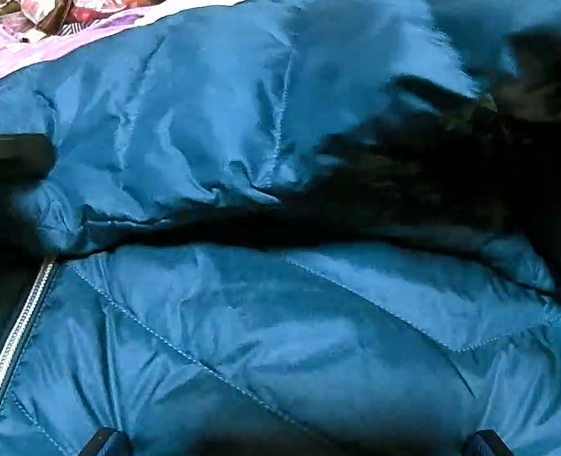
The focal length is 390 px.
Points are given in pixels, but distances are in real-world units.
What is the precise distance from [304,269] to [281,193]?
1.22 inches

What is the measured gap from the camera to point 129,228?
127 millimetres

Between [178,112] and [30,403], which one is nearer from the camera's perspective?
[30,403]

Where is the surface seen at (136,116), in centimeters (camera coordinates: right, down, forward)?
(-4.9, -4.1, 12.8)

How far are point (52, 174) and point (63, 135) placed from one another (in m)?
0.015

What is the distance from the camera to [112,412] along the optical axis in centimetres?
9.4

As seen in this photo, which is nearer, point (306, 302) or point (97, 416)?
point (97, 416)

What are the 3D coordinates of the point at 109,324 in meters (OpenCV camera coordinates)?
(-0.056, 0.029, 0.117)

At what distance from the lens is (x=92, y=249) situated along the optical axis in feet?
0.447

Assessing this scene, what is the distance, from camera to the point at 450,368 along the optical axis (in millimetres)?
109

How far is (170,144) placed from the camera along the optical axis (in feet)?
0.401

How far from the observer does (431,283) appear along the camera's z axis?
0.433 feet

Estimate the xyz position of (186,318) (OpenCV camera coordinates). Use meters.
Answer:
(-0.030, 0.028, 0.121)

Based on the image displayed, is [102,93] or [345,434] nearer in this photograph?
[345,434]

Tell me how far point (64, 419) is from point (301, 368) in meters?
0.072

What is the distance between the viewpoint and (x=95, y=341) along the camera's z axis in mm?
112

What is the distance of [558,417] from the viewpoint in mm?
95

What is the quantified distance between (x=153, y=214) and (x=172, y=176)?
0.014 meters

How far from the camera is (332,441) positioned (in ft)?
0.297

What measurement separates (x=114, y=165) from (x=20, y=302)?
2.44 inches

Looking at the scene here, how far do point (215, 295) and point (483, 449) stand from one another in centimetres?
9.4
